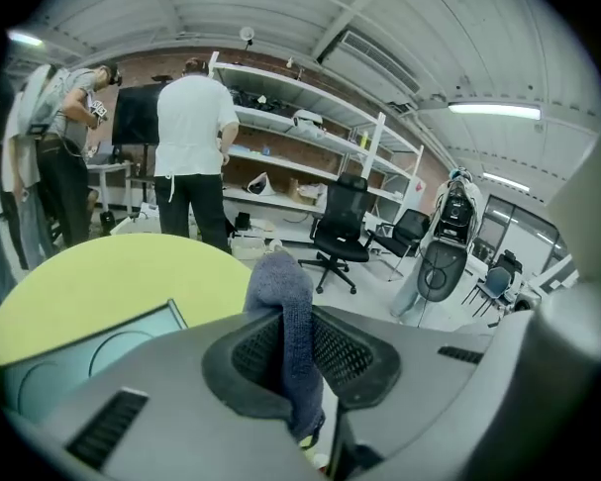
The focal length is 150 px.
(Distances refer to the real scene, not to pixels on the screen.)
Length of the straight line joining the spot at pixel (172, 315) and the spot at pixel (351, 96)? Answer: 10.5 feet
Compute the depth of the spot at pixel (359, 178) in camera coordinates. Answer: 5.4 feet
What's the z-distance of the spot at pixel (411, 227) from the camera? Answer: 6.7 feet
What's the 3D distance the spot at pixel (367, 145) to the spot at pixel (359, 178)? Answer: 3.5 feet
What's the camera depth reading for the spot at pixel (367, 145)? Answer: 7.0 feet
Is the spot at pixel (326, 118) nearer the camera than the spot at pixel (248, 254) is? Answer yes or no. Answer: no
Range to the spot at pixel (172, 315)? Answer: 0.4 feet
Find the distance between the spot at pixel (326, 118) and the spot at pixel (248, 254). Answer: 7.5 feet
